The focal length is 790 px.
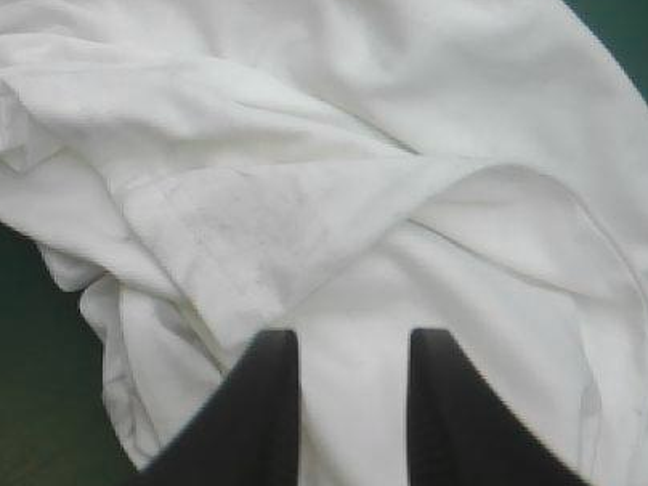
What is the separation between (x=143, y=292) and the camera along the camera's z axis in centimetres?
28.0

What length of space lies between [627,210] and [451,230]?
6.6 cm

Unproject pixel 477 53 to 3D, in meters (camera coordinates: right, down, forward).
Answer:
(0.056, -0.070, 0.286)

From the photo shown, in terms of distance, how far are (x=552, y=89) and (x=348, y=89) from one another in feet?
0.249

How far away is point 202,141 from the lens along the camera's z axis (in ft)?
0.905

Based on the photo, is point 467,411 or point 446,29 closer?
point 467,411

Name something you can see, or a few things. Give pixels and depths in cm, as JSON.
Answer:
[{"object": "T-shirt", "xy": [329, 121], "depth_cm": 28.5}]

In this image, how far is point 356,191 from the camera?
0.278m

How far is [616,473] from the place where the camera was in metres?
0.270

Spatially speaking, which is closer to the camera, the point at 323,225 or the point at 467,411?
the point at 467,411

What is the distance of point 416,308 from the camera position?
28.4cm

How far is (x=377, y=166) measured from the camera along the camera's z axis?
283mm

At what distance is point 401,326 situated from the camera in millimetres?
284

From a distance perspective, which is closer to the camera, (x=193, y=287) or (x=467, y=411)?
(x=467, y=411)

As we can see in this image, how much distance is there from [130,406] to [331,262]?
86 mm

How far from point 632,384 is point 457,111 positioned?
11.8 cm

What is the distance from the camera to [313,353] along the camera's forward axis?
0.278 meters

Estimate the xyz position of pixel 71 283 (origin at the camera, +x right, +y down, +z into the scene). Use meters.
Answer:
(-0.088, 0.014, 0.284)
